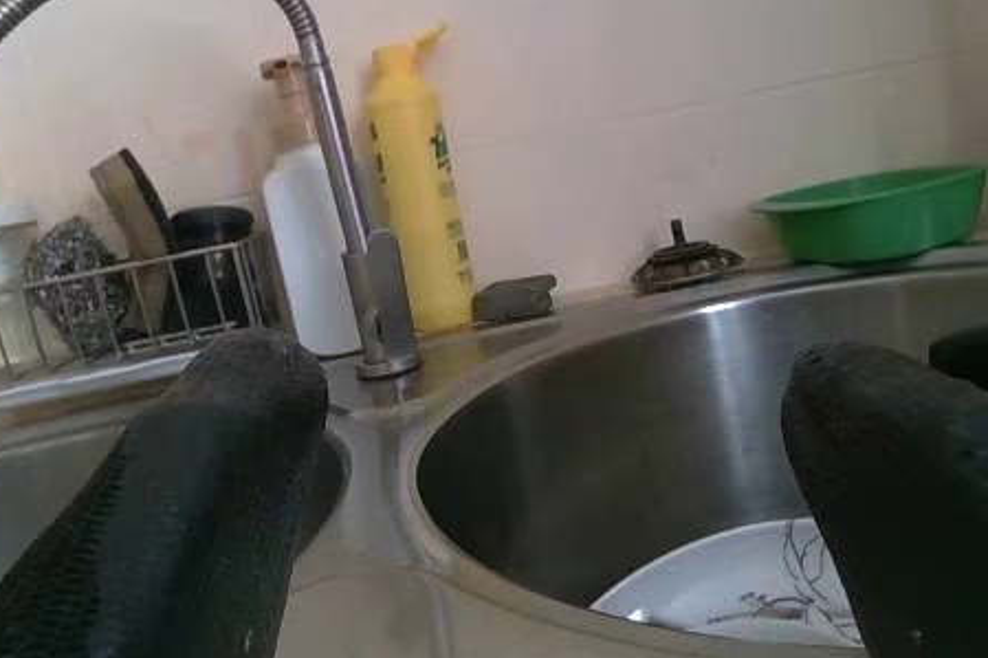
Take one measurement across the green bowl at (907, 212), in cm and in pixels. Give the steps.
Physical size ~ 12.0 cm
Edge pixels: (779, 231), (979, 203)
Size in the image = sqrt((979 - 779)**2 + (231 - 203)**2) = 202 px
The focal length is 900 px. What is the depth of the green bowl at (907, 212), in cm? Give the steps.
Distance = focal length * physical size / size in the image = 900 * 12.0 / 202 = 53.5 cm
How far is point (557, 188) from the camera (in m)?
0.641
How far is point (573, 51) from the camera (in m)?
0.630
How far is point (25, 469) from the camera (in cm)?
50.2
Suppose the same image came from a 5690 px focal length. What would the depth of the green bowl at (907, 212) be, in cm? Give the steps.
Distance = focal length * physical size / size in the image = 5690 * 12.0 / 202 = 338.0 cm
